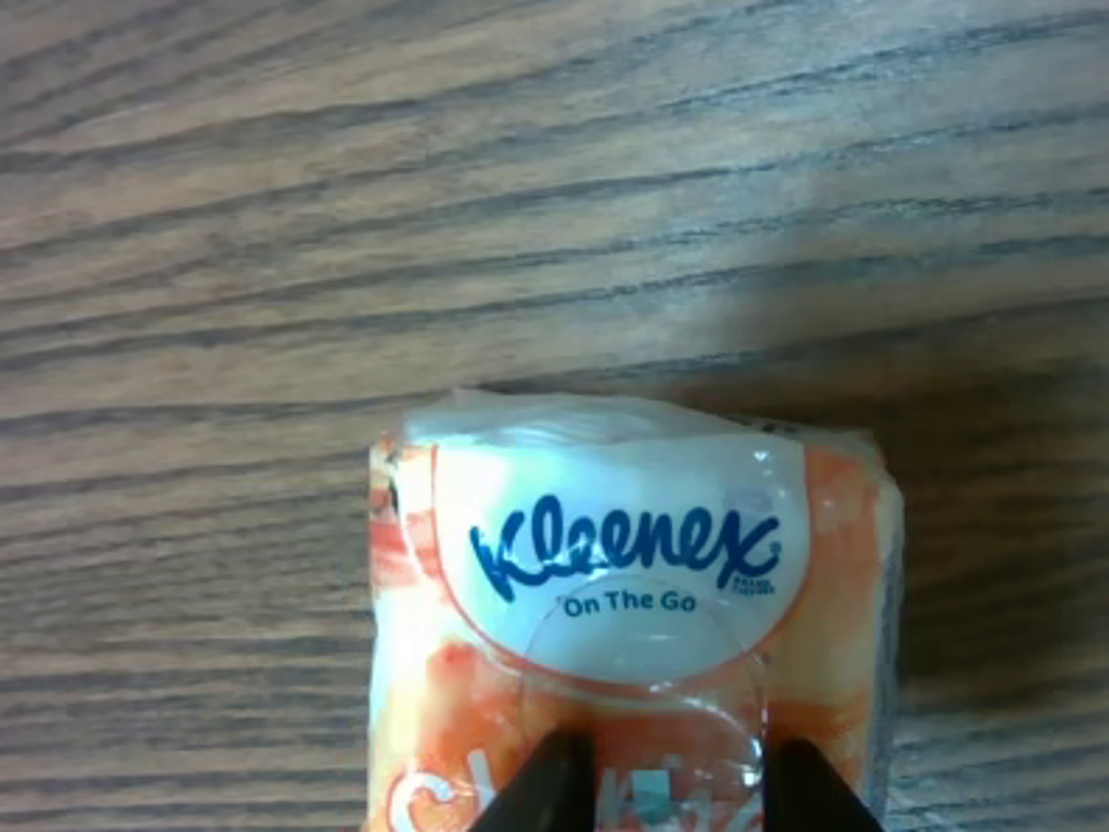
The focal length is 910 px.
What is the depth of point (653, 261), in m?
0.11
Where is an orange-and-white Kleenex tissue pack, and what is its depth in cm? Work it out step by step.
Position in the image: (634, 550)
Edge pixels: (372, 668), (889, 698)
Apparent size = √((889 − 372)² + (698 − 668)²) = 518 px
Real size ≈ 5.5 cm
Depth = focal length × real size ÷ apparent size = 910 × 5.5 ÷ 518 = 9.7 cm
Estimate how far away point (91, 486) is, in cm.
12.6
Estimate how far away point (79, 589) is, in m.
0.13
